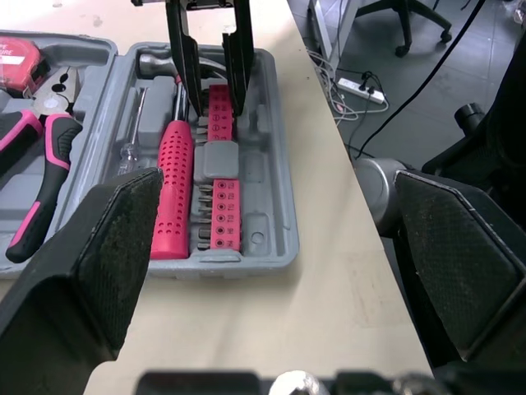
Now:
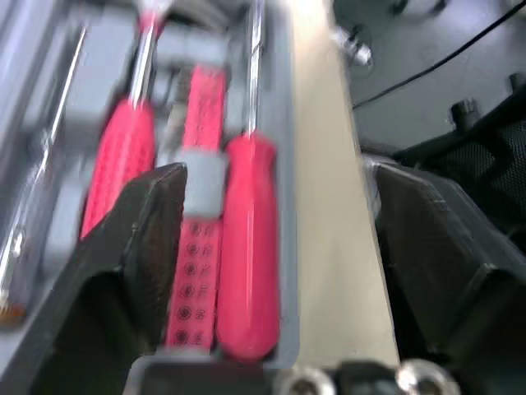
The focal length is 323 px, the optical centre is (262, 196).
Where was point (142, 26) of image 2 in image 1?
[177, 82]
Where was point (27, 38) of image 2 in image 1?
[114, 99]
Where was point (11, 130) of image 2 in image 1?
[110, 145]
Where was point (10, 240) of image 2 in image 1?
hidden
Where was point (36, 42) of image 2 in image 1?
[119, 100]
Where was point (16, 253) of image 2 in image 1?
hidden
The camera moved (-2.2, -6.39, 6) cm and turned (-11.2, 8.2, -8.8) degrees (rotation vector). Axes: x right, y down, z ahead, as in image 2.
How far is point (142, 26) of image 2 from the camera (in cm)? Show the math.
Same point in image 1: (177, 82)
Lens distortion: small
Without the rotation = (177, 82) rotated by (11.2, -8.2, 8.8) degrees = (141, -21)
Shift in y = -21 − 26 = -47 px
Pixels from centre = -21 − 196 = -217 px
Depth = (focal length × move down − pixels from centre × move ahead) ÷ shift = (323 × (-6.39) − (-217) × 6) ÷ (-47) = (-2063.97 − (-1302)) ÷ (-47) = -761.97 ÷ (-47) = 16.2 cm
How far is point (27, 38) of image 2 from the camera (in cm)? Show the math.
Same point in image 1: (114, 99)
Lens distortion: small
Without the rotation = (114, 99) rotated by (11.2, -8.2, 8.8) degrees = (61, -17)
Shift in y = -17 − 38 = -55 px
Pixels from centre = -17 − 196 = -213 px
Depth = (focal length × move down − pixels from centre × move ahead) ÷ shift = (323 × (-6.39) − (-213) × 6) ÷ (-55) = (-2063.97 − (-1278)) ÷ (-55) = -785.97 ÷ (-55) = 14.3 cm
